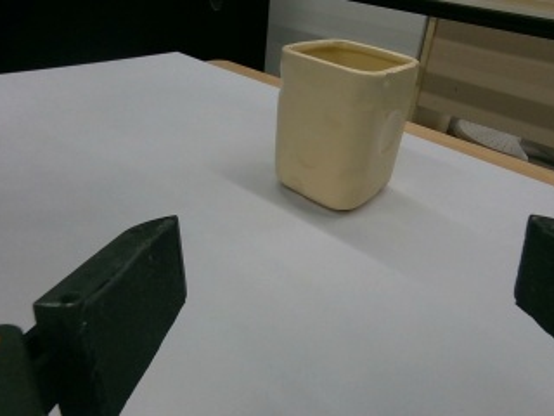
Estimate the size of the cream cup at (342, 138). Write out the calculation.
Real size: about 13.7 cm
Endpoints: (336, 208), (351, 42)
Size in pixels = sqrt((351 - 336)^2 + (208 - 42)^2) = 167 px
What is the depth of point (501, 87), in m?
1.316
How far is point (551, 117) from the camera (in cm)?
126.3
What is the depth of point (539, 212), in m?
0.329
